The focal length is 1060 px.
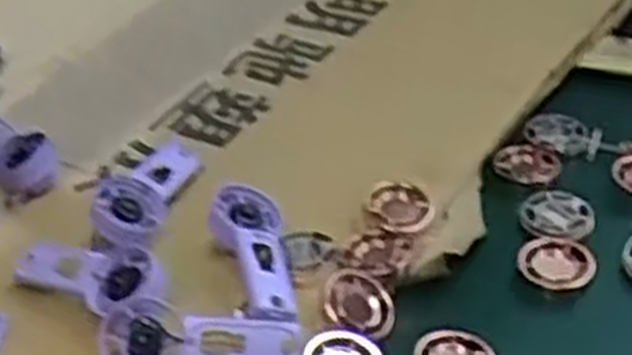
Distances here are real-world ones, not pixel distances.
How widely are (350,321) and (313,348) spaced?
0.101 ft

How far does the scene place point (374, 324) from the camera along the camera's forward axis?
52.9 cm

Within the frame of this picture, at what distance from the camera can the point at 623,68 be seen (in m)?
0.715

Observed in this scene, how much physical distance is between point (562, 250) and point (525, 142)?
10.0 centimetres

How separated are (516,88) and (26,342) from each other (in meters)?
0.556

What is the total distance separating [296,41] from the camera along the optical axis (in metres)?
0.751

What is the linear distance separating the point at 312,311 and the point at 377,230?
6.4 centimetres

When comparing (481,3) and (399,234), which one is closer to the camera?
(399,234)

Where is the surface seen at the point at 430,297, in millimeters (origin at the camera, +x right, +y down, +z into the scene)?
(59, 63, 550)

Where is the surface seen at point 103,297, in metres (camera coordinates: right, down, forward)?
(-0.106, 0.060, 0.529)

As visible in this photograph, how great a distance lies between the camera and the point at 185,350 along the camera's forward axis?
49.7 centimetres

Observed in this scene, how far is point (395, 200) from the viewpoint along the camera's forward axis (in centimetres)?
59.1

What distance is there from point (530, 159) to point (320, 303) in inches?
7.00

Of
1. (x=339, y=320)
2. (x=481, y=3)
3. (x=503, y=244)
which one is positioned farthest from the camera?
(x=481, y=3)

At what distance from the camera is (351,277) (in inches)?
21.29

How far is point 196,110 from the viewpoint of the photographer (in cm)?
69.5

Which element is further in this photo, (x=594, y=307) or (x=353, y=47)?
(x=353, y=47)

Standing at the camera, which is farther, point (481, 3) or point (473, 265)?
point (481, 3)

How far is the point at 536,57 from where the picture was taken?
93.3 centimetres

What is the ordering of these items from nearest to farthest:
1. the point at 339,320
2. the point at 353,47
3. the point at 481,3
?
the point at 339,320 → the point at 353,47 → the point at 481,3

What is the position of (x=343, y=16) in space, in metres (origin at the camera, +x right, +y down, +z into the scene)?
(0.020, -0.113, 0.767)

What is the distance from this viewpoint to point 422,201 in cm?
59.1

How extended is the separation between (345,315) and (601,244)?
15.1 centimetres
